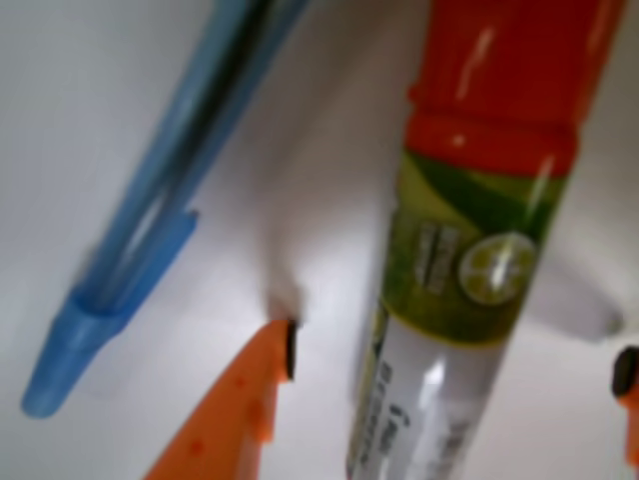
farther from lens, the spot at (475, 187) or the spot at (559, 297)	the spot at (559, 297)
camera range to the spot at (225, 353)	7.3 cm
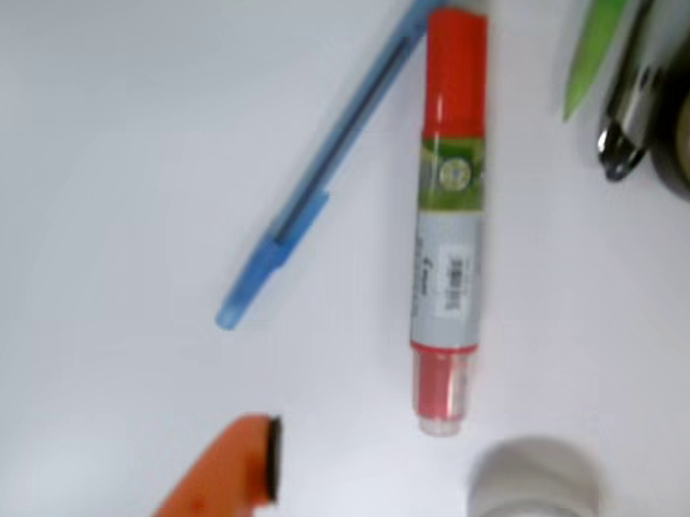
camera range to the spot at (272, 131)	17.8 cm
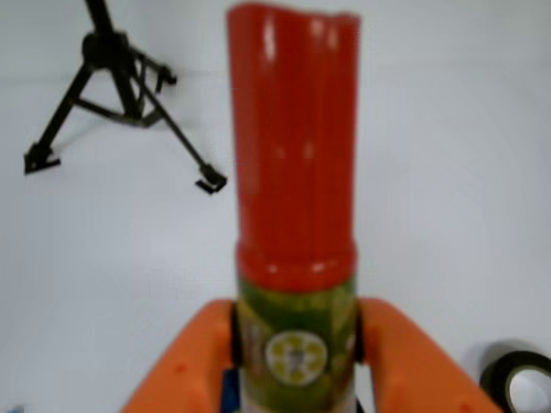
camera range to the spot at (360, 186)	35.6 cm
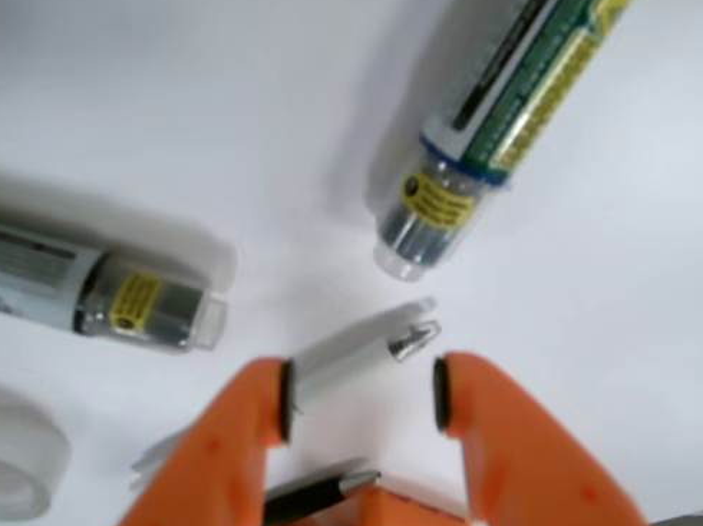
camera range to the spot at (524, 165)	12.1 cm
